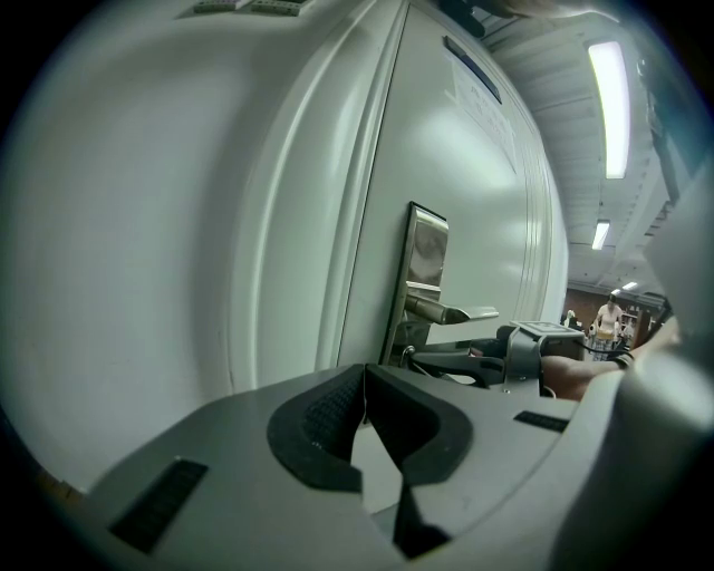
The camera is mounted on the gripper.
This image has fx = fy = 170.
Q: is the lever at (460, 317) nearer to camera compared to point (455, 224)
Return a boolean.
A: true
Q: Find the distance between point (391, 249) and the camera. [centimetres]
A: 19.5 cm.
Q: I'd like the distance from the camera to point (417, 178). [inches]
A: It's 7.8 in away.
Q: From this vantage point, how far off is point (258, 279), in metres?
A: Maybe 0.117 m.
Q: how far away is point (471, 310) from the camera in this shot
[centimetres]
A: Around 17.8 cm.
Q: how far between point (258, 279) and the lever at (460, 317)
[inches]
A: Just about 7.9 in.
